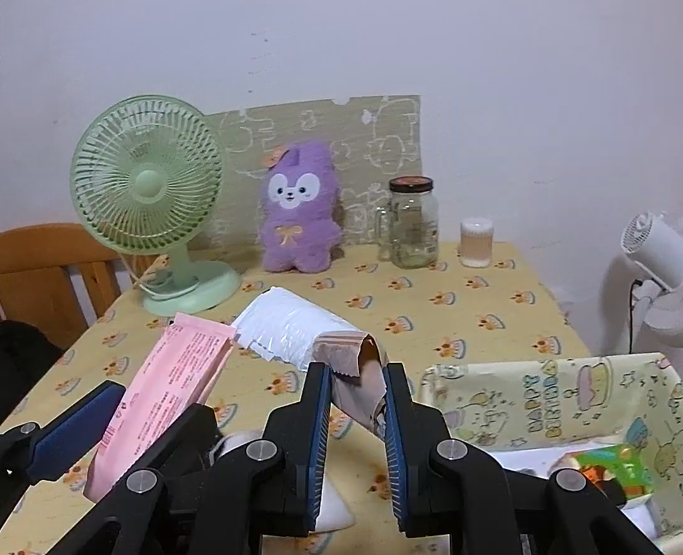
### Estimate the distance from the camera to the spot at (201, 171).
Maybe 47.3 cm.

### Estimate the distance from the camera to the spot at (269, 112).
Maybe 64.7 cm.

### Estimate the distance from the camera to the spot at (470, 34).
Maybe 55.7 cm.

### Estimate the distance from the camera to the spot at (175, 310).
Maybe 55.3 cm.

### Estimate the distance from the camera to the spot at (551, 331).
Maybe 42.6 cm.

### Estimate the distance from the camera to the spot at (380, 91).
Maybe 62.0 cm.

